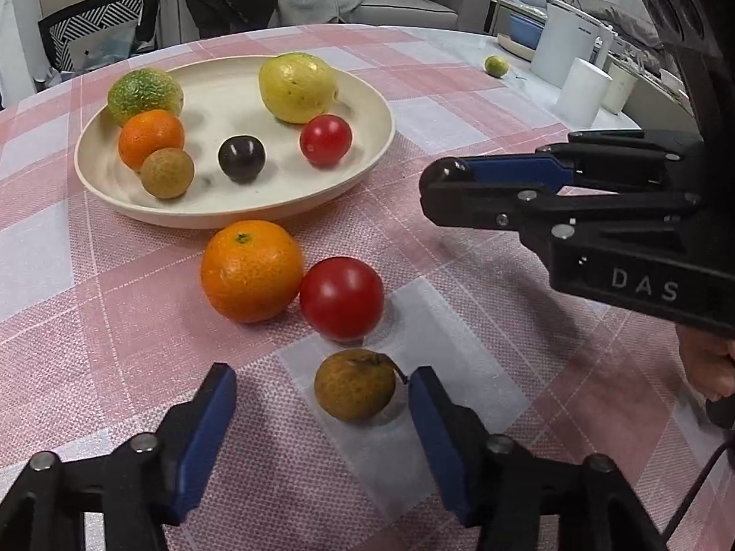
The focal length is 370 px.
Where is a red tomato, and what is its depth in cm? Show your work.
Location: (342, 298)
Edge pixels: (305, 273), (378, 322)
Span in the image = sqrt((378 - 305)^2 + (322 - 273)^2) = 88 px
True span: about 3.1 cm
Depth = focal length * true span / span in the image = 370 * 3.1 / 88 = 13.0 cm
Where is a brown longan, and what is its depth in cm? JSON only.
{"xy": [356, 386], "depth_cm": 10.6}
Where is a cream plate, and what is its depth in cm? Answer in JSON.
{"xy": [368, 101], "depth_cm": 22.9}
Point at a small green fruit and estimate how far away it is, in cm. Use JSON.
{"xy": [497, 65], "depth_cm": 56.2}
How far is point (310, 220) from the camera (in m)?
0.174
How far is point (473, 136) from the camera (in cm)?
24.8
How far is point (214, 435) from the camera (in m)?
0.090
